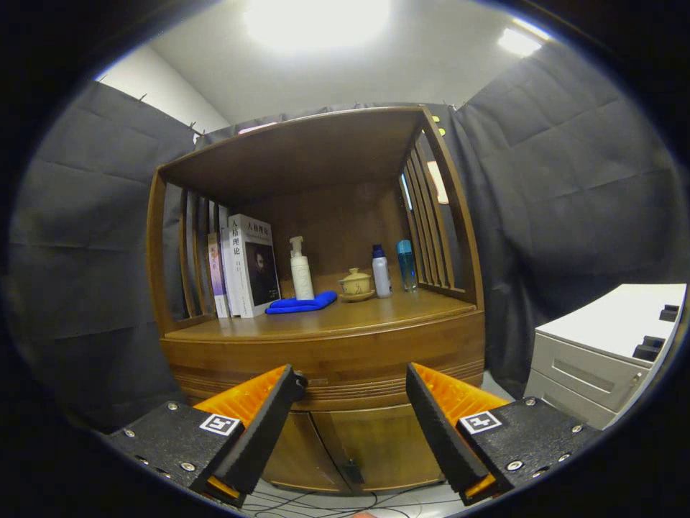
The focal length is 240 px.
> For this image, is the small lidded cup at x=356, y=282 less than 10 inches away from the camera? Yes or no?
No
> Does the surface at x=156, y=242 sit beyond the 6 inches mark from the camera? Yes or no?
Yes
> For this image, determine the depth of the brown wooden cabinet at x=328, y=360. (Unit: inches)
Roughly 11.7 inches.
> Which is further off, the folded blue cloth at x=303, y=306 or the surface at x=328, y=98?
The surface at x=328, y=98 is the more distant one.
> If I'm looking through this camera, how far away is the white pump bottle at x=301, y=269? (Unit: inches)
The white pump bottle at x=301, y=269 sits about 22.7 inches away.
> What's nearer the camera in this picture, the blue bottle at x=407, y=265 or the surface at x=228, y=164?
The surface at x=228, y=164 is closer.
